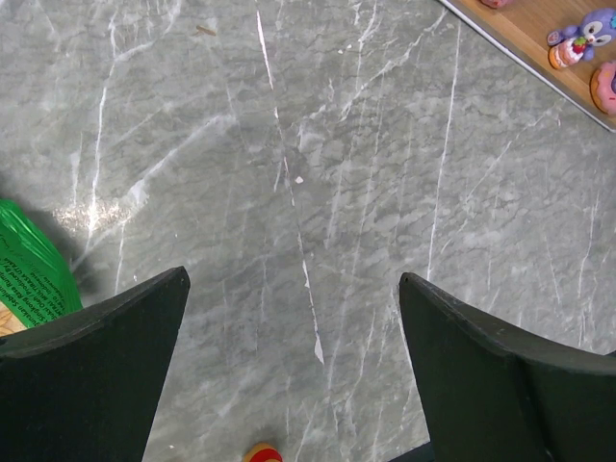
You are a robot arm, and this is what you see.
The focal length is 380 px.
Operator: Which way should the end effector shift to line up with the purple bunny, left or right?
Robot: It's right for the purple bunny.
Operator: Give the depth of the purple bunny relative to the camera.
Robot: Around 36.9 centimeters.
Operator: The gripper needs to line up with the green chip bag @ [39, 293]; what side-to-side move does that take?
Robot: Something like 12.7 centimeters left.
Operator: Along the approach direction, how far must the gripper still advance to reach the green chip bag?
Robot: 1.2 centimeters from the fingertips.
